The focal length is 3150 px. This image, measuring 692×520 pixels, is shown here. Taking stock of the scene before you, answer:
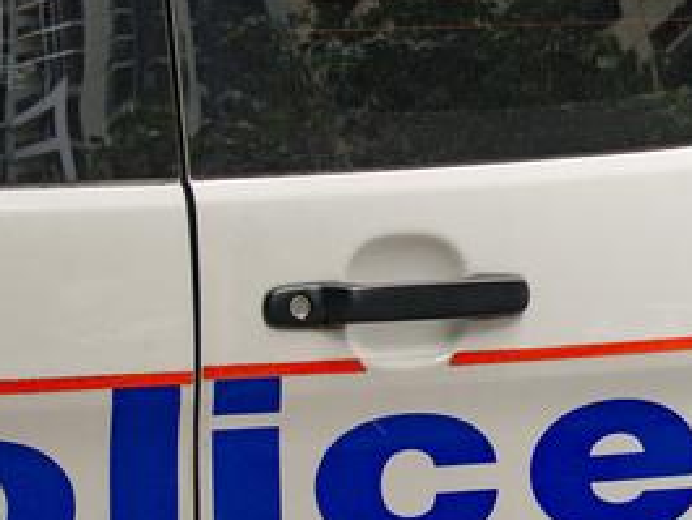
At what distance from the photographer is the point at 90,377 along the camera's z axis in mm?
2664

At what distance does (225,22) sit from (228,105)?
73 mm

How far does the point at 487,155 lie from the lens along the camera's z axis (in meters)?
2.75

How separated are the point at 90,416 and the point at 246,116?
0.29 meters

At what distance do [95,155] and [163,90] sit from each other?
81mm

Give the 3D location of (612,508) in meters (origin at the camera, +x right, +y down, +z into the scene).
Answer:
(0.23, 0.22, 2.78)

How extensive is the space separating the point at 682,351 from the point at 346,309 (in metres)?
0.31

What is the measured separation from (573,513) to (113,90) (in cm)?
55

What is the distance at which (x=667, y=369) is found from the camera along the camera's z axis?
277cm

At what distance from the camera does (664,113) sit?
9.13 ft

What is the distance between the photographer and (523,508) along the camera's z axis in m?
2.76

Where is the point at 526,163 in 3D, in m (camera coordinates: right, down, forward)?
(0.16, -0.08, 2.75)

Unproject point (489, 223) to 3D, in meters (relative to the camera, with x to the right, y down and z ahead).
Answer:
(0.12, -0.03, 2.72)

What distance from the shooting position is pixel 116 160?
2678 mm

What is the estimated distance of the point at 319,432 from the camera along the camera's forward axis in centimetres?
271

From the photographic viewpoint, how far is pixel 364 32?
2731 mm

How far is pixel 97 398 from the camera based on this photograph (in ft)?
8.77

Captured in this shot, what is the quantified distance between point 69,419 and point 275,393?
6.9 inches
